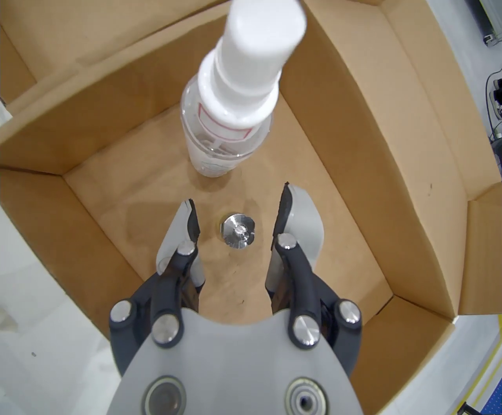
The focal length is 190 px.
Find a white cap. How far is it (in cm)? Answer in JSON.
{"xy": [231, 117], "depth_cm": 5.8}
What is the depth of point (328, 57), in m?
0.12
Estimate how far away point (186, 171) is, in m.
0.17
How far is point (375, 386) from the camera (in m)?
0.15
